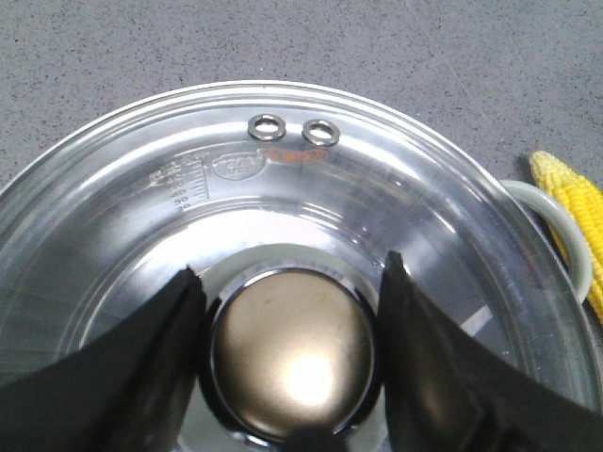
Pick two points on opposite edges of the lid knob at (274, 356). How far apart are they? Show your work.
True span ≈ 3.7 cm
Edges: (211, 367), (373, 340)
Apparent span = √((373 - 211)² + (367 - 340)²) = 164 px
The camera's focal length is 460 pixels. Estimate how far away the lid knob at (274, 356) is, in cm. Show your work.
Distance from the camera = focal length × true span / apparent span = 460 × 3.7 / 164 = 10.4 cm
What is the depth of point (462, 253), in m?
0.21
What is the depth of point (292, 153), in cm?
21.2
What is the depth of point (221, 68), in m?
0.38
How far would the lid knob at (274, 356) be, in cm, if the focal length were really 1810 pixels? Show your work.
Distance from the camera = focal length × true span / apparent span = 1810 × 3.7 / 164 = 40.8 cm
